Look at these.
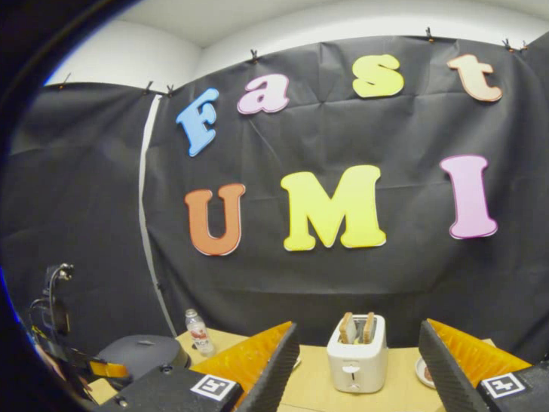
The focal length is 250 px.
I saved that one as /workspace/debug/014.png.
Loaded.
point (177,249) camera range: 1.09 m
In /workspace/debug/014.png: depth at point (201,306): 1.03 m
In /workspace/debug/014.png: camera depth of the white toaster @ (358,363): 0.39 m
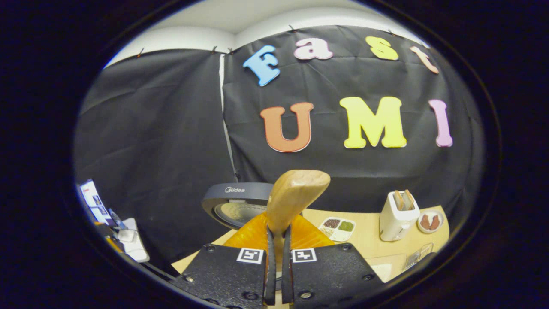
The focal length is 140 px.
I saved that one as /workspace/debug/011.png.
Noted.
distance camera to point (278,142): 0.84 m
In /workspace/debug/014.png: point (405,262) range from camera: 0.69 m
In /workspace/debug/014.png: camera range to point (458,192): 0.62 m
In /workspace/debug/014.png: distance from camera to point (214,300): 1.00 m
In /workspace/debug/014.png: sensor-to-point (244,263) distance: 0.95 m
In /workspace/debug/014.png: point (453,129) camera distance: 0.66 m
